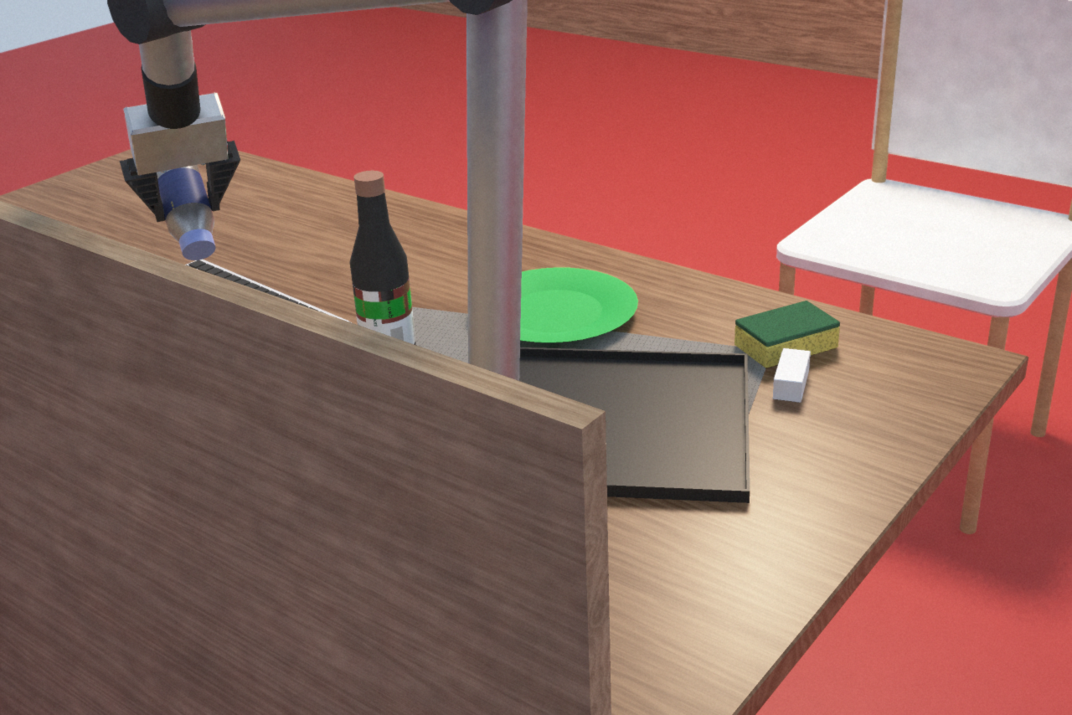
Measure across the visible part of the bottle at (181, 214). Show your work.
True span ≈ 4.1 cm
Endpoints: (165, 218), (210, 209)
Span in the image = √((210 − 165)² + (218 − 209)²) = 46 px
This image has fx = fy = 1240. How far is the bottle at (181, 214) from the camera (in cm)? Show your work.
Distance from the camera = focal length × true span / span in the image = 1240 × 4.1 / 46 = 110.5 cm
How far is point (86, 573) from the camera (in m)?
1.040
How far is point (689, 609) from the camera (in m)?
1.009
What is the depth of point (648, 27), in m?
5.078
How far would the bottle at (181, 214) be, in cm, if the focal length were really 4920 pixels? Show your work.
Distance from the camera = focal length × true span / span in the image = 4920 × 4.1 / 46 = 438.5 cm
